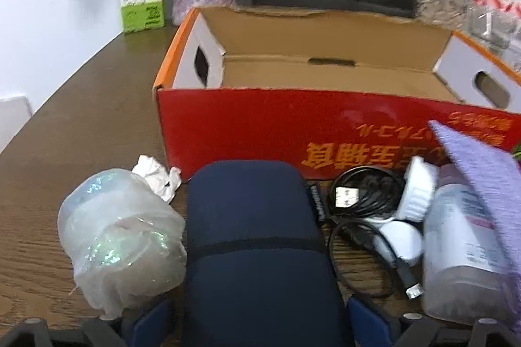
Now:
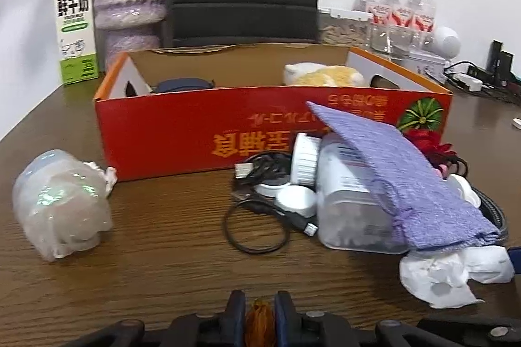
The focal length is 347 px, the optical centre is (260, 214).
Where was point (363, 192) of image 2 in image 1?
[487, 271]
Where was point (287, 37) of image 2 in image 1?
[381, 5]
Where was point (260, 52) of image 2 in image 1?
[355, 23]
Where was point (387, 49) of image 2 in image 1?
[486, 34]
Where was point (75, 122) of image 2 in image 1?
[134, 84]
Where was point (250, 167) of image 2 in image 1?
[353, 197]
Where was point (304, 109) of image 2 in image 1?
[421, 126]
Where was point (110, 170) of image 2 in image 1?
[173, 171]
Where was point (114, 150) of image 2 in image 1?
[179, 149]
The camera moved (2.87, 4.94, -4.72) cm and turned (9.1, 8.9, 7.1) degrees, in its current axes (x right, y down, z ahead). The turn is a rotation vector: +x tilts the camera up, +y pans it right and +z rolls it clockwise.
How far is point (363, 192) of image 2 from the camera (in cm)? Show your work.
In image 1: (487, 271)
Lens distortion: too large to triangulate
Depth by eye ≈ 19.1 cm
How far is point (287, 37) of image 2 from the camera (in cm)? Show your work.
In image 1: (381, 5)
Lens distortion: too large to triangulate
Depth by eye ≈ 56.1 cm
